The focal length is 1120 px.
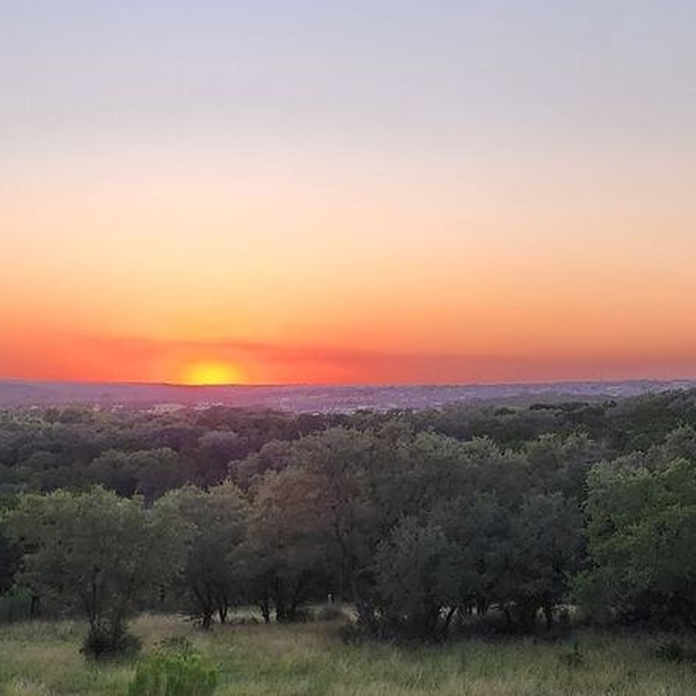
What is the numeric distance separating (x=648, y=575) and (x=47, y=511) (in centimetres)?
1815

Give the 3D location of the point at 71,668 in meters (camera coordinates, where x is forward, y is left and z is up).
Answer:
(27.70, 7.07, -8.23)

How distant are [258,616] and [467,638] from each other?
1812 cm

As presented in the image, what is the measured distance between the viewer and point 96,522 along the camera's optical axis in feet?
111

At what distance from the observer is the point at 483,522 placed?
117 ft

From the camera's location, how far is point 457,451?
40.2m

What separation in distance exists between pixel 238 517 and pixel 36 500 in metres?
11.1

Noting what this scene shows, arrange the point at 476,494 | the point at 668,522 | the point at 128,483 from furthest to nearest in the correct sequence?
1. the point at 128,483
2. the point at 476,494
3. the point at 668,522

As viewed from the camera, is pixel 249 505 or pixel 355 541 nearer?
pixel 355 541

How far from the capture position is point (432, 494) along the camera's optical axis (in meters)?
38.6

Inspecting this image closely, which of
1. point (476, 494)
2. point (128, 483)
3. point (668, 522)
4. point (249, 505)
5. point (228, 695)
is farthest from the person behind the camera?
point (128, 483)

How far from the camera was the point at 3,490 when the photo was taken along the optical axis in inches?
2449

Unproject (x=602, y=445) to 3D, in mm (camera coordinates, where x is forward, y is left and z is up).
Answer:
(49988, -11022, -4393)

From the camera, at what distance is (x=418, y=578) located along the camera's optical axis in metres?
34.5

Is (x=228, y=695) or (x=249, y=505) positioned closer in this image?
(x=228, y=695)

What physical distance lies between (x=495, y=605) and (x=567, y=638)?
5.29m

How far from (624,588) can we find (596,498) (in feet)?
16.1

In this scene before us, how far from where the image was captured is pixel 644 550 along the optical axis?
29225mm

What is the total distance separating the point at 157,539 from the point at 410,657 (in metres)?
8.99

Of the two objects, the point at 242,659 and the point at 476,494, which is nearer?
the point at 242,659

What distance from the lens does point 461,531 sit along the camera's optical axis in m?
35.9

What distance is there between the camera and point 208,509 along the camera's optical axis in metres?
46.2

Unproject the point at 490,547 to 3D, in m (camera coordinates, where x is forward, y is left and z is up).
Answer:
(35.24, -4.42, -6.32)
